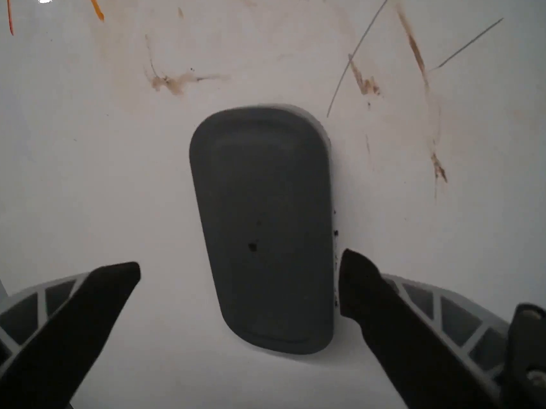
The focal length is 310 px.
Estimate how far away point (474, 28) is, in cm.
9.4
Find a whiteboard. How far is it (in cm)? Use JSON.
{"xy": [53, 140], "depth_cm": 19.4}
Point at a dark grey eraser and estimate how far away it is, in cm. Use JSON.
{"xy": [264, 229], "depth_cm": 13.1}
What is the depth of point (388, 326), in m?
0.078
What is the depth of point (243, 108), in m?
0.121
